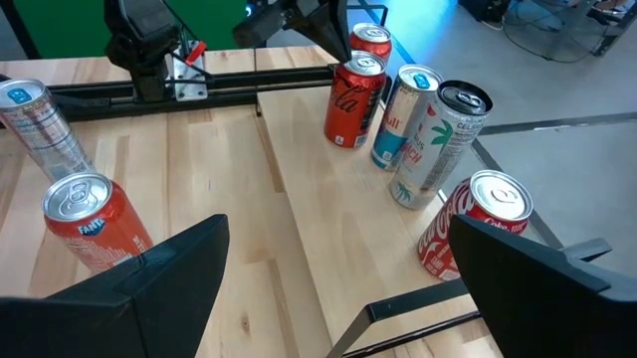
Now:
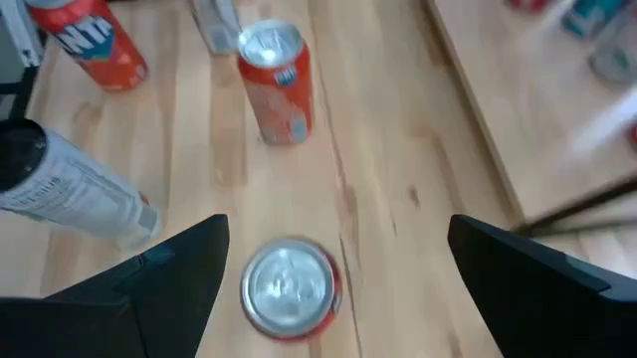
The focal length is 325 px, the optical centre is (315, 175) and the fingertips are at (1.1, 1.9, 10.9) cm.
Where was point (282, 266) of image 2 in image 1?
out of view
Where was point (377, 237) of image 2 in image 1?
out of view
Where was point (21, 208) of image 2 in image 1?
out of view
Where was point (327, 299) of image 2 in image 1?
out of view
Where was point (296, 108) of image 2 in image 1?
[113, 251]
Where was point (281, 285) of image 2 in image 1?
out of view
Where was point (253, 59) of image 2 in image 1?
[56, 212]
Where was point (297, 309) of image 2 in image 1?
out of view
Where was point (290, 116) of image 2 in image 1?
[109, 258]
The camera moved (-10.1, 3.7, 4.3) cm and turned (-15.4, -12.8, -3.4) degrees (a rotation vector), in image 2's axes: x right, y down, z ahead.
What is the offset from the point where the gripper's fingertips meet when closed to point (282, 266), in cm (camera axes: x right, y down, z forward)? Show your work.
Match in image 1: out of view, so can't triangulate
Depth ≈ 19.5 cm
Right of the camera = (x - centre x) * depth / focal length = (282 - 315) * 19.5 / 325 = -2.0 cm
Down from the camera = (y - centre y) * depth / focal length = (266 - 175) * 19.5 / 325 = 5.5 cm
Offset = (right, down, depth) - fingertips = (-2.0, 5.5, 19.5) - (1.1, 1.9, 10.9) = (-3.1, 3.6, 8.6) cm
Would closing now pinch that exact spot? no
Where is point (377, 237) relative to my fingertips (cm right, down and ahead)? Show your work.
Match in image 1: out of view, so can't triangulate
Depth ≈ 32.0 cm
Right of the camera = (x - centre x) * depth / focal length = (377 - 315) * 32.0 / 325 = 6.1 cm
Down from the camera = (y - centre y) * depth / focal length = (237 - 175) * 32.0 / 325 = 6.1 cm
Offset = (right, down, depth) - fingertips = (6.1, 6.1, 32.0) - (1.1, 1.9, 10.9) = (5.0, 4.2, 21.1) cm
Would closing now pinch that exact spot? no
